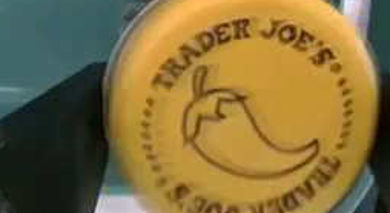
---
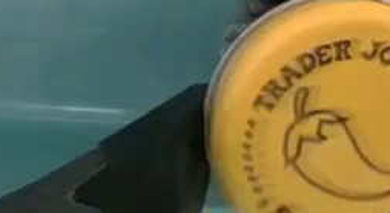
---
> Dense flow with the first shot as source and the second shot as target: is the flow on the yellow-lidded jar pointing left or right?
Right
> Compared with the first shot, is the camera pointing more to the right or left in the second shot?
Left
